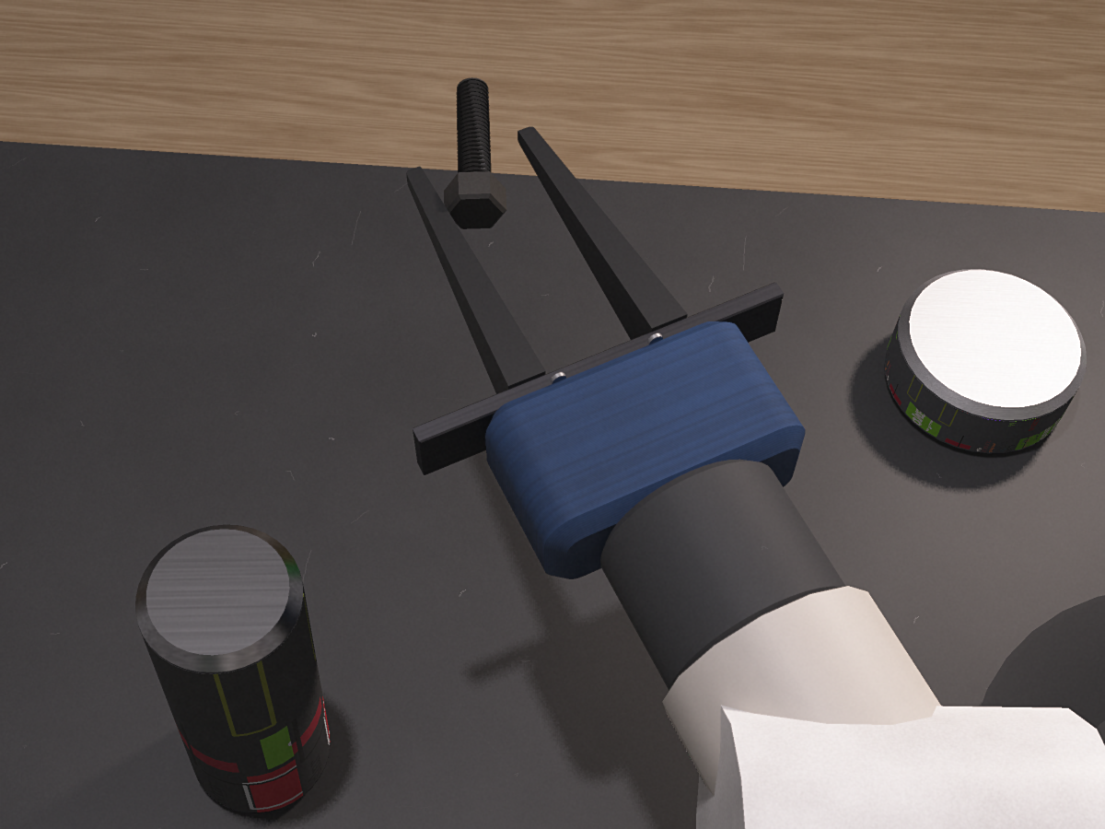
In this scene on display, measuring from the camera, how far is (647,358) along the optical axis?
476 millimetres

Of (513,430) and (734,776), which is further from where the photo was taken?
(513,430)

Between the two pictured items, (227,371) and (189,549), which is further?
(227,371)

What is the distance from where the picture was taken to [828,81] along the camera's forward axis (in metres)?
1.742

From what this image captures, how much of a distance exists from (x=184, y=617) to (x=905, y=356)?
13.83 inches

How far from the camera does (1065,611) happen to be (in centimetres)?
63.1

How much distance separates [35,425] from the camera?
2.224ft

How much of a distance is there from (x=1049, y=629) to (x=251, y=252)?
0.401 m

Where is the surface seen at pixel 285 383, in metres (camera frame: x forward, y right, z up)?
(0.697, -0.121, 0.014)

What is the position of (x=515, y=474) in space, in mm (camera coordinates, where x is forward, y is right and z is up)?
(461, -11, -18)

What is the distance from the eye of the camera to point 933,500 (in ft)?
2.231

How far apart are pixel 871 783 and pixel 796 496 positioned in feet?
0.995

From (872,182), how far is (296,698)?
1.264 meters

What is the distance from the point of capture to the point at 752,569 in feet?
1.398

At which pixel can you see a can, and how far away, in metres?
(237, 664), 0.478 metres

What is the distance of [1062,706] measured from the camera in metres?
0.616

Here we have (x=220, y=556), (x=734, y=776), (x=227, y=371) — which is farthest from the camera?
(x=227, y=371)

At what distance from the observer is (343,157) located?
1638 mm
